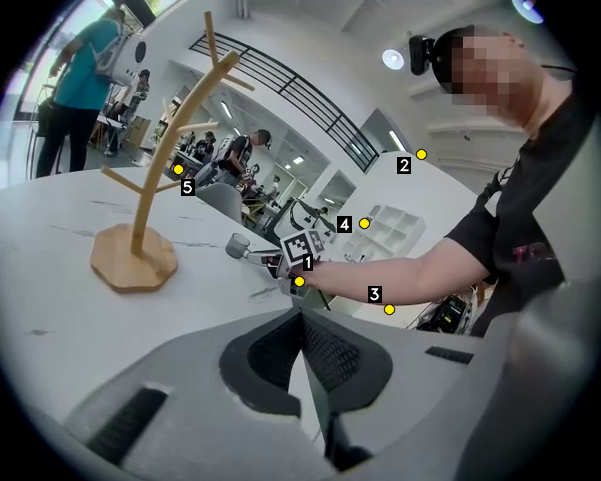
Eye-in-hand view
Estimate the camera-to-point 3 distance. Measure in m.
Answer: roughly 1.57 m
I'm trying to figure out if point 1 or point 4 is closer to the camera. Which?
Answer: point 1
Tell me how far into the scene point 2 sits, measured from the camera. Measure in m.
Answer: roughly 3.44 m
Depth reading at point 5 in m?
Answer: roughly 2.41 m
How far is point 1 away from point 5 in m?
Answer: roughly 3.79 m
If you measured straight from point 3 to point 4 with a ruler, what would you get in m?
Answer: roughly 1.60 m
